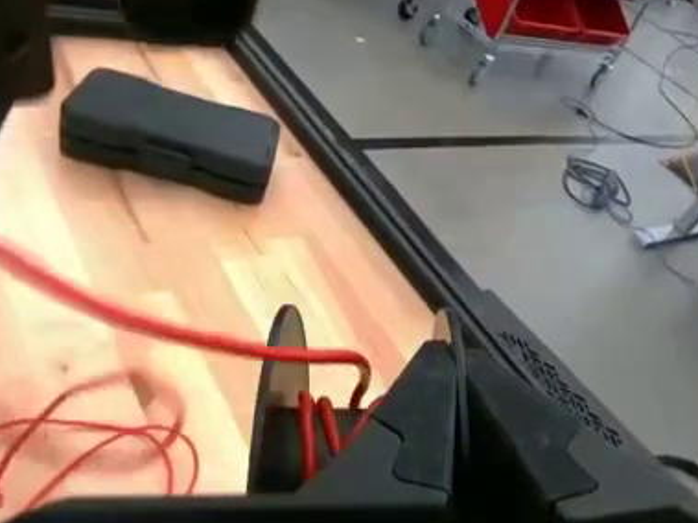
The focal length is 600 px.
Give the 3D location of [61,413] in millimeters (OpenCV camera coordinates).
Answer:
(-149, 79, 323)

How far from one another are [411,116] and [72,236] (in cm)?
220.2

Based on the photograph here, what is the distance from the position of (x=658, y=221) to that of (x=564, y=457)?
9.182 feet

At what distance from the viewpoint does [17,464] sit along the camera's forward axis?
29.7cm

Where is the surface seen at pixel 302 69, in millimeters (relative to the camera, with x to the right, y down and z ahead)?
(-185, -796, 2505)

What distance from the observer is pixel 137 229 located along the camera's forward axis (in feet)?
1.440

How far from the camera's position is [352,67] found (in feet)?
8.739

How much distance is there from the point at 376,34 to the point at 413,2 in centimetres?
42.7

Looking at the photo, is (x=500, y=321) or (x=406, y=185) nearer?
(x=500, y=321)

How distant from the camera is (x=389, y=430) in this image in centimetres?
7.2

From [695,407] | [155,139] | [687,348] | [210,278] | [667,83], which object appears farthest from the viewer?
[667,83]

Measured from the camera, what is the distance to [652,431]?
154.6cm

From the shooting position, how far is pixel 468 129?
2.576 m

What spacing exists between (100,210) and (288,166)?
0.576 ft

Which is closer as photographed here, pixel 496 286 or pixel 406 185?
pixel 496 286

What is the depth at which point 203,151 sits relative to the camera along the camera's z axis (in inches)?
18.50

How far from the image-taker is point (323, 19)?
2968 millimetres
